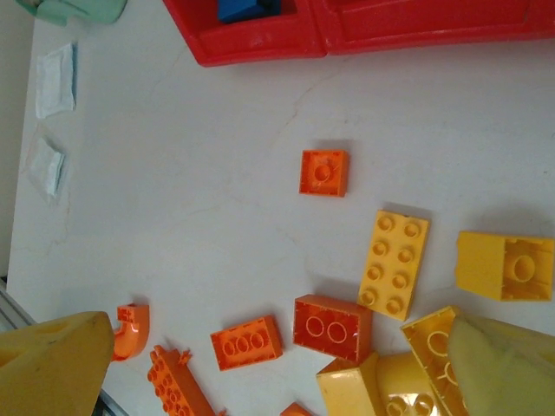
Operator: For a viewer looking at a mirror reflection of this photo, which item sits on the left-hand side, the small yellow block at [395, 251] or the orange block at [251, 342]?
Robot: the small yellow block
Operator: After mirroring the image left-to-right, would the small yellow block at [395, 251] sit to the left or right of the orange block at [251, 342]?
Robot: left
